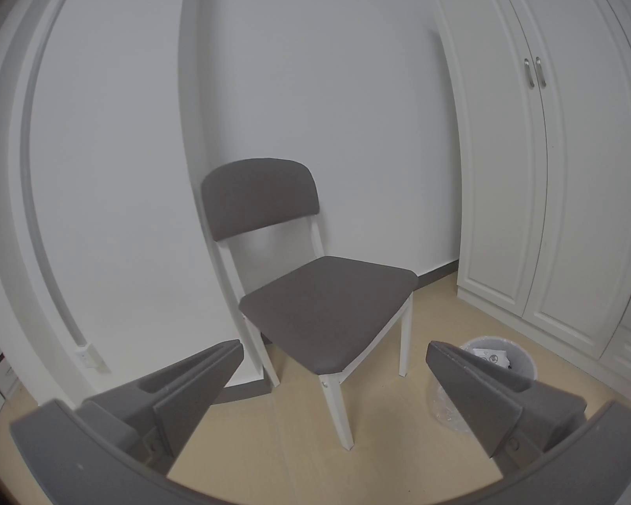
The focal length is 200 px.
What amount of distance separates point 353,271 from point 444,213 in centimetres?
84.5

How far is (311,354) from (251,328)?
0.34 m

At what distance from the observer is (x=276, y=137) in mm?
716

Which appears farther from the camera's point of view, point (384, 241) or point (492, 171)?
point (384, 241)

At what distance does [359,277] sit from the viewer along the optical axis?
54.8 centimetres

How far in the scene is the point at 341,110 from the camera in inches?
29.10

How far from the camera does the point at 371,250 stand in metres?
0.97

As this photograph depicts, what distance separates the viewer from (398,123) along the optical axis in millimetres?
817

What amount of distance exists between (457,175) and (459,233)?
0.38 meters

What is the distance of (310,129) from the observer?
738 millimetres

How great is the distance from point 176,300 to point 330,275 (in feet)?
1.49

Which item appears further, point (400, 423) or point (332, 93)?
point (332, 93)

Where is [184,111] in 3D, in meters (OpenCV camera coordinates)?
(-0.359, -0.368, 0.416)

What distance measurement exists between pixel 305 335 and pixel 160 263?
0.43 metres

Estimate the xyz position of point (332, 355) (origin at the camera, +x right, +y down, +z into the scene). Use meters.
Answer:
(0.026, 0.172, 0.318)

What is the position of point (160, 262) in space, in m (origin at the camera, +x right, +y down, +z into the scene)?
(-0.421, 0.029, 0.477)

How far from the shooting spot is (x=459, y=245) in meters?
1.17

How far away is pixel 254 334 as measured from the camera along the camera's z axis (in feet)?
2.03

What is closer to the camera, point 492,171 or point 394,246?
point 492,171

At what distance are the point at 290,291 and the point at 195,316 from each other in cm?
30.0

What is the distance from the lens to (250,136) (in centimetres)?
68.9
